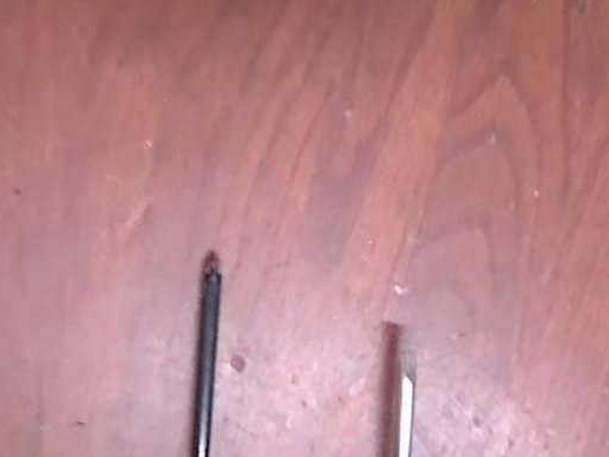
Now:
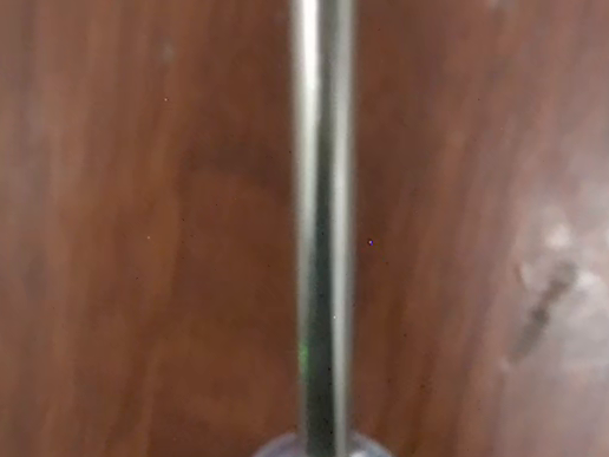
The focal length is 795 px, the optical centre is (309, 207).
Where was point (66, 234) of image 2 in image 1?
out of view
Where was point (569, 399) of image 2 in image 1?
out of view
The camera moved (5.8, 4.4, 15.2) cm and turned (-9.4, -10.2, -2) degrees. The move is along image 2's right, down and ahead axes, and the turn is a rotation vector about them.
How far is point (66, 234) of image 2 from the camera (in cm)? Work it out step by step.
Match in image 1: out of view, so can't triangulate
Depth by eye ≈ 7.0 cm
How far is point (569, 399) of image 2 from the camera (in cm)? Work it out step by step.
Match in image 1: out of view, so can't triangulate
Depth by eye ≈ 7.8 cm
